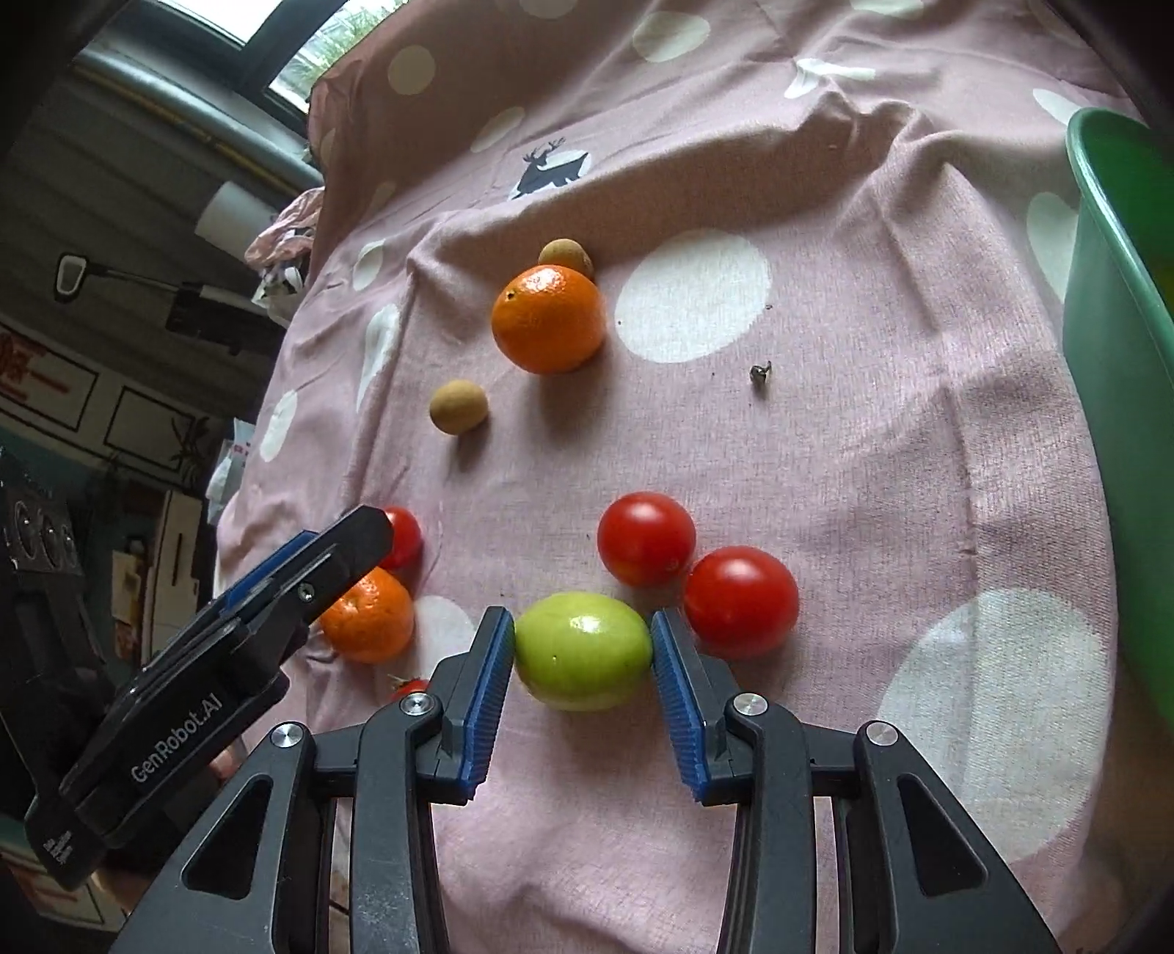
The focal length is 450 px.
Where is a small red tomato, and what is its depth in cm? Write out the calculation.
Location: (646, 538)
Edges: (597, 539), (695, 539)
Size in pixels = 695 - 597 = 98 px
Actual size ~ 2.8 cm
Distance from the camera = focal length * actual size / size in pixels = 450 * 2.8 / 98 = 12.9 cm
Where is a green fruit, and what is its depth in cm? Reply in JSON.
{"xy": [580, 647], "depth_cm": 10.6}
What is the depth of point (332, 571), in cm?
10.9
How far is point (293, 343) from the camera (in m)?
0.383
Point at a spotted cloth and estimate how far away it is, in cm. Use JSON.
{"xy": [837, 194], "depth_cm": 12.9}
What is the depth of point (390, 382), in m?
0.218
